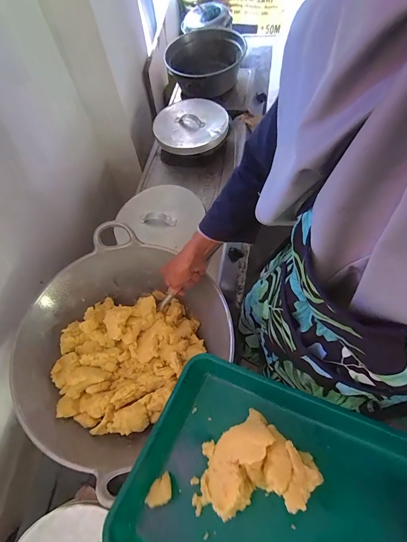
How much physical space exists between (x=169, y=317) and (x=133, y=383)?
154 mm

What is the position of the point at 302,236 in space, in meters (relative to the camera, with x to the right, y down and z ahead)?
(0.095, -0.033, 0.275)

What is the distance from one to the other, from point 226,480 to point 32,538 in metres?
0.40

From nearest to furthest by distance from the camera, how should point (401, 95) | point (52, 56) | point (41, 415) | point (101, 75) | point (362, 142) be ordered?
point (401, 95) → point (362, 142) → point (41, 415) → point (52, 56) → point (101, 75)

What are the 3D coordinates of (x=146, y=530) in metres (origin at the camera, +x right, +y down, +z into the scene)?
(-0.073, 0.330, 0.365)

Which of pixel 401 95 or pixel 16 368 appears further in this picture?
pixel 16 368

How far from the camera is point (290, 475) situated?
348 mm

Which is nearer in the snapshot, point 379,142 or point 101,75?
point 379,142

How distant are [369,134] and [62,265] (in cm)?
89.2

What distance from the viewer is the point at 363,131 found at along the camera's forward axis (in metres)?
0.16

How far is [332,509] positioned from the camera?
1.238 ft

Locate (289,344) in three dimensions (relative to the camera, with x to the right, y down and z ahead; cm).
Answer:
(12.9, 11.0, 42.8)

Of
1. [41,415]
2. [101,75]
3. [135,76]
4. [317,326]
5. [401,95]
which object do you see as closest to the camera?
[401,95]

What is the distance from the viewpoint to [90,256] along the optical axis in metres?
0.67

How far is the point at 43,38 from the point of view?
85.5 cm

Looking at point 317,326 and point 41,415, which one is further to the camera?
point 41,415

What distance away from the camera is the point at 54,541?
493 mm

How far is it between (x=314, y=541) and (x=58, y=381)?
0.52m

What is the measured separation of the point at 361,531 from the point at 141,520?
0.906 feet

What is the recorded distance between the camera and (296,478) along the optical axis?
346 mm

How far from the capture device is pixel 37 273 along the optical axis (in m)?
0.79

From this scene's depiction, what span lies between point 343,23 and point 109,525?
54.2cm

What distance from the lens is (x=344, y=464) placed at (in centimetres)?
39.1
